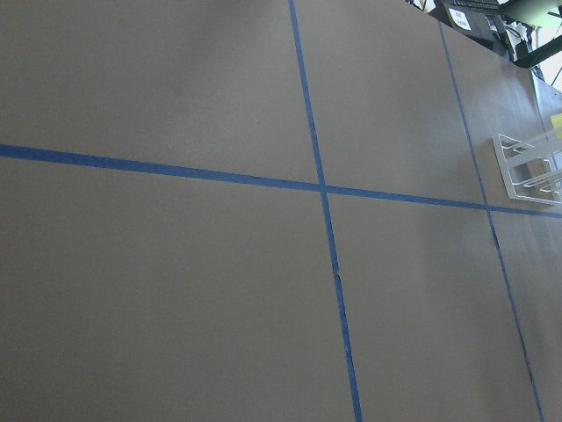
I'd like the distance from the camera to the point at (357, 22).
Approximately 64.5 cm
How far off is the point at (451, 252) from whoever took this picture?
Approximately 61.9 cm
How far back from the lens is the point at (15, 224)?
Approximately 29.4 cm
